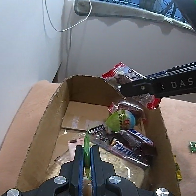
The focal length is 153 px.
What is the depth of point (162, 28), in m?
0.599
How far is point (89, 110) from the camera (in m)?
0.304
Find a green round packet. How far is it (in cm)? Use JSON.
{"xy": [120, 120], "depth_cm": 25.9}
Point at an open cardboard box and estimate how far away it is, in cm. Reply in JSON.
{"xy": [42, 119], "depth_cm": 19.9}
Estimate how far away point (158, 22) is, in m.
0.584
